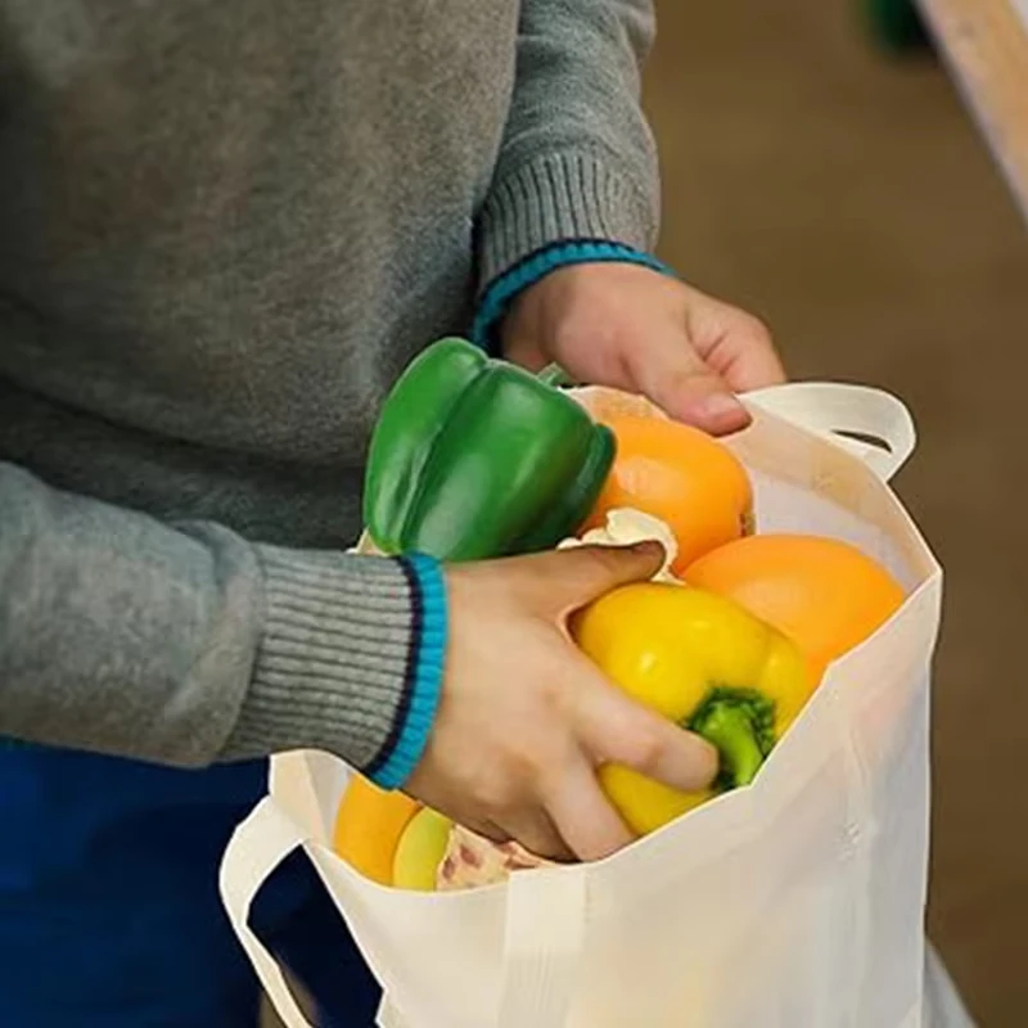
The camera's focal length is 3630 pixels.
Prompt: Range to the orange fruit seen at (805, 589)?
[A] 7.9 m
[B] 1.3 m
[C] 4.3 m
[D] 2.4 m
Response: B

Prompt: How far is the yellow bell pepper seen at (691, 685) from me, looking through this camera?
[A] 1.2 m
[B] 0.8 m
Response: A

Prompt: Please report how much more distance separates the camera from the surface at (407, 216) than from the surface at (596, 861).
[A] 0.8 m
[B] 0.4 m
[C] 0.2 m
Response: C

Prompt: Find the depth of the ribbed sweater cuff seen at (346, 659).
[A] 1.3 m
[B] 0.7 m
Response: A

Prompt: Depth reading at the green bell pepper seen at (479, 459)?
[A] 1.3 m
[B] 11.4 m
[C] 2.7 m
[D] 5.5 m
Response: A

